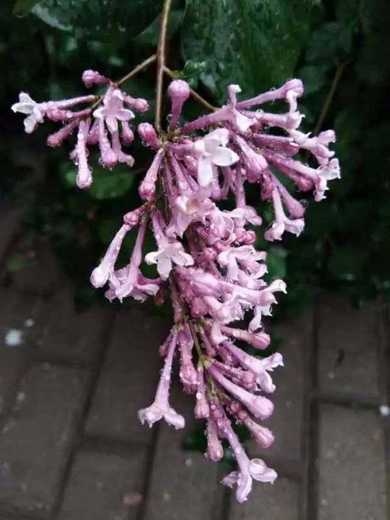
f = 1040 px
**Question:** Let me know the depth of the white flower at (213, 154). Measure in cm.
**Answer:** 21.5 cm

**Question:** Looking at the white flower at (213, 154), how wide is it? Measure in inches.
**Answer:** 0.5 in

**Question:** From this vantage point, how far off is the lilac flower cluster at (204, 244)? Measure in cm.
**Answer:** 23.1 cm

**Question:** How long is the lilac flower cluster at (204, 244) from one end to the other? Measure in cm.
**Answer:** 9.7 cm

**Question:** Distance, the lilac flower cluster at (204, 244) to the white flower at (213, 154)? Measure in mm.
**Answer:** 24 mm

